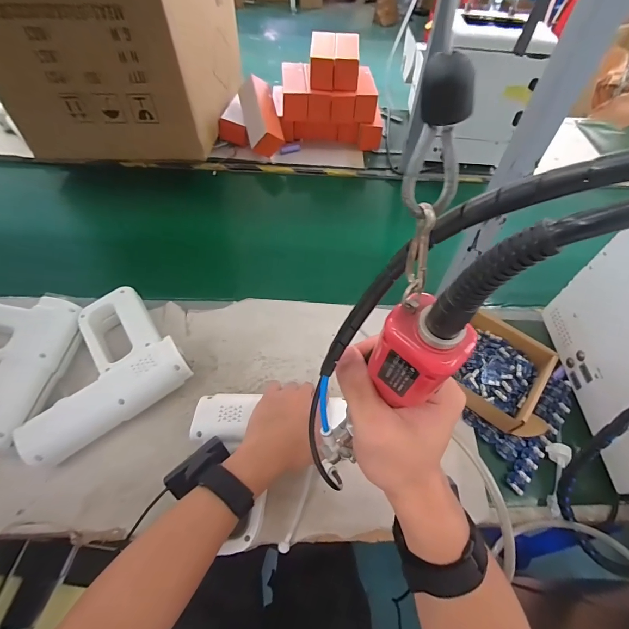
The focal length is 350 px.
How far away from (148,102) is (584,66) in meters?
0.753

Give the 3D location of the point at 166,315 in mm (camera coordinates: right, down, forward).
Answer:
(-247, 2, 609)

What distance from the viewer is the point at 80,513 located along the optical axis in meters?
0.451

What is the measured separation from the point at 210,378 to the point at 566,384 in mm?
565

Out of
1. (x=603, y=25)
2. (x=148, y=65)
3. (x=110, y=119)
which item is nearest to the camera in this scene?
(x=603, y=25)

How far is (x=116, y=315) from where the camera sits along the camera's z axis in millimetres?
584

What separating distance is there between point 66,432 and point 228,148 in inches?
30.03

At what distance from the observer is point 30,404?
489 millimetres

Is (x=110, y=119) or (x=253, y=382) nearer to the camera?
(x=253, y=382)

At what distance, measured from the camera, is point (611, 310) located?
464 millimetres

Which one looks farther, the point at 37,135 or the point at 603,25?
the point at 37,135

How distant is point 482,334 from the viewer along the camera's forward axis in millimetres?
569

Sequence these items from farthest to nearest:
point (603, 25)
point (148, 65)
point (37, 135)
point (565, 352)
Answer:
point (37, 135)
point (148, 65)
point (565, 352)
point (603, 25)

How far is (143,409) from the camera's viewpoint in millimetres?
514

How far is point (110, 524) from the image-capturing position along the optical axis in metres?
0.455

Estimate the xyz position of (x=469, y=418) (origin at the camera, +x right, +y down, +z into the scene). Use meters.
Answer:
(0.235, 0.156, 0.511)

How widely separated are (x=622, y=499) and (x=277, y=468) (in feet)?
1.526

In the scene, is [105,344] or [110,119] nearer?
[105,344]

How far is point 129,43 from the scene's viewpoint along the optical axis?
27.06 inches

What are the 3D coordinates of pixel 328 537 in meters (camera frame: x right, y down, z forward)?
(0.019, 0.283, 0.441)

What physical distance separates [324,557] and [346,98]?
0.984 meters

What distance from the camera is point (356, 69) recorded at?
2.704 ft

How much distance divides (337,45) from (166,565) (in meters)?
1.049
